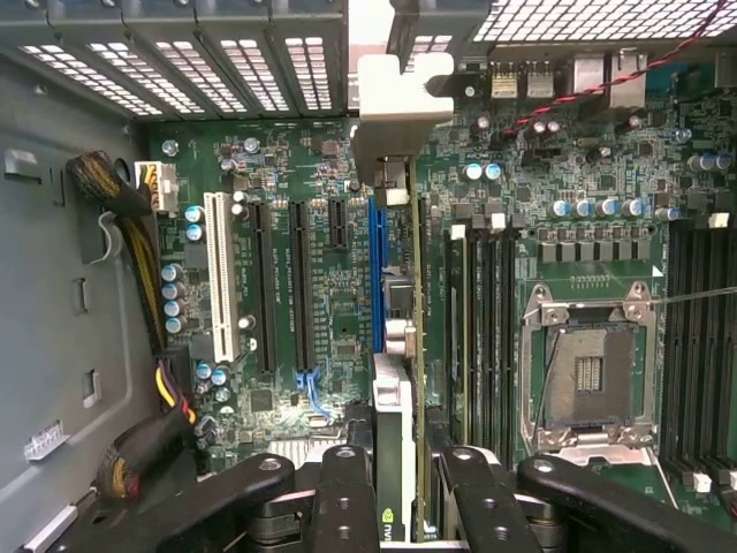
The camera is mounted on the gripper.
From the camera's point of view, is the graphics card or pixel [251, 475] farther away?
graphics card
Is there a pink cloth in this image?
No
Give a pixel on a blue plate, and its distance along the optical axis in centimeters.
Not in view
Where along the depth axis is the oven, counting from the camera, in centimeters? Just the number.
No oven in this image
